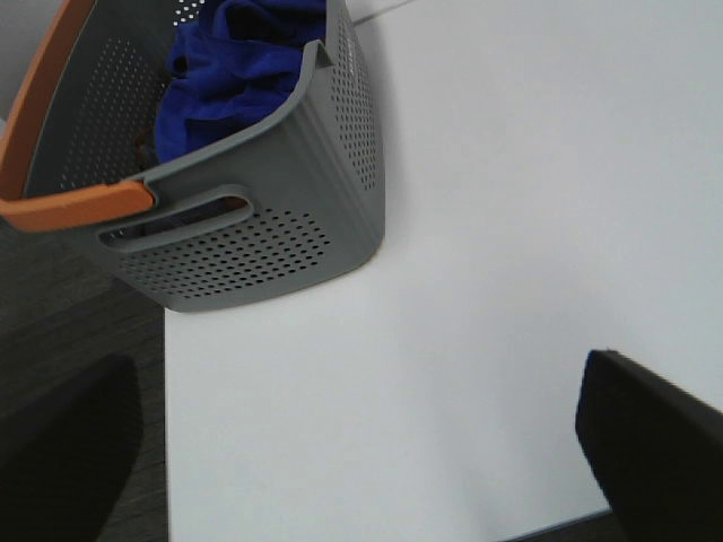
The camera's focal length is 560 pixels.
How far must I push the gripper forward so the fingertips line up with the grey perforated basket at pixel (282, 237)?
It's 30.4 centimetres.
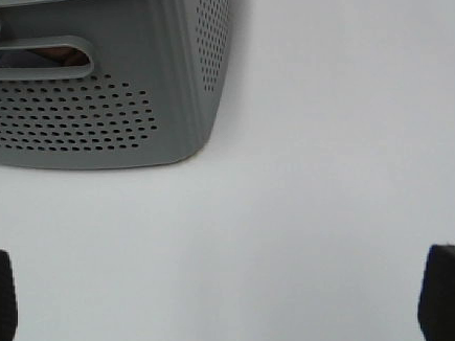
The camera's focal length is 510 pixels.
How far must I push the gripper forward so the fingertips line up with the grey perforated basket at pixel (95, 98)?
It's 27.5 centimetres.
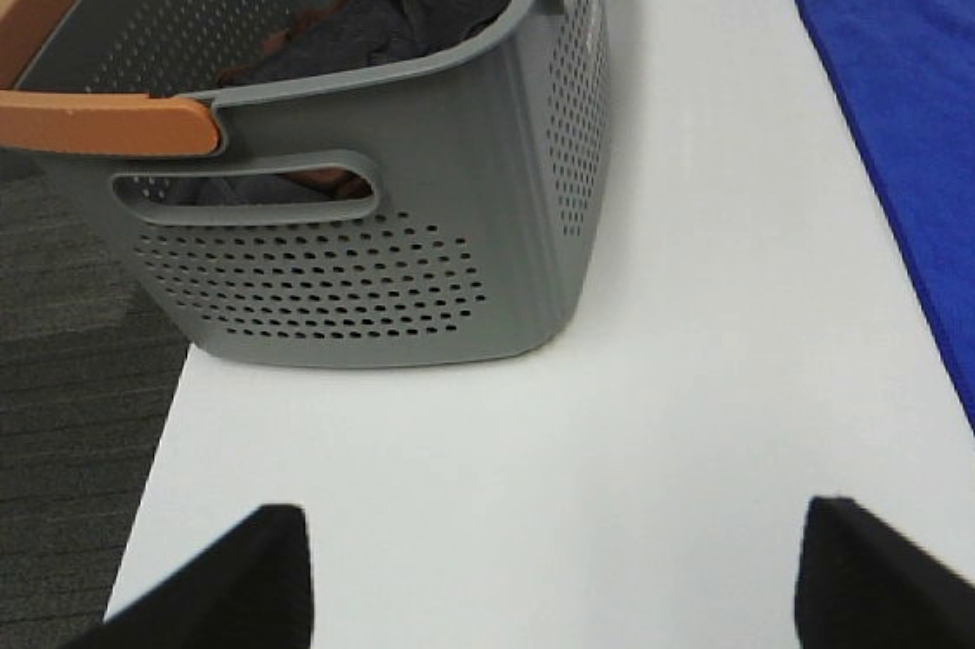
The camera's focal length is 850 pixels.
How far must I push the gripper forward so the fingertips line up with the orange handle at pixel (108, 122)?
It's 23.9 centimetres.
